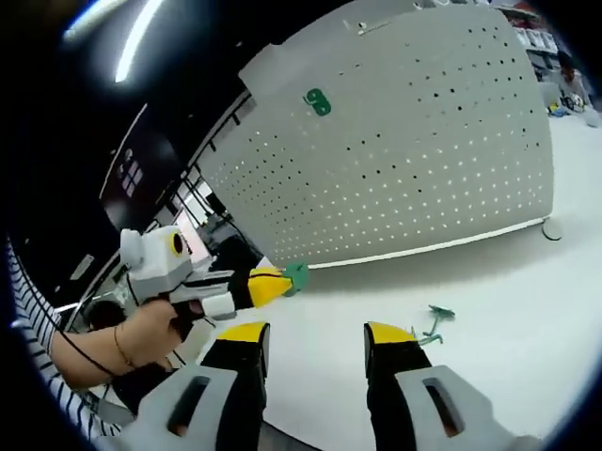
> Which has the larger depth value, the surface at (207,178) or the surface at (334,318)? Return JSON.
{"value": "surface at (207,178)"}
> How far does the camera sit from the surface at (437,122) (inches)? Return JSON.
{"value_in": 7.8}
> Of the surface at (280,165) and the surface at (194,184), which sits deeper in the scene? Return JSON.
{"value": "surface at (194,184)"}
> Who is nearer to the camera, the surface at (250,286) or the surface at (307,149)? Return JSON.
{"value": "surface at (250,286)"}
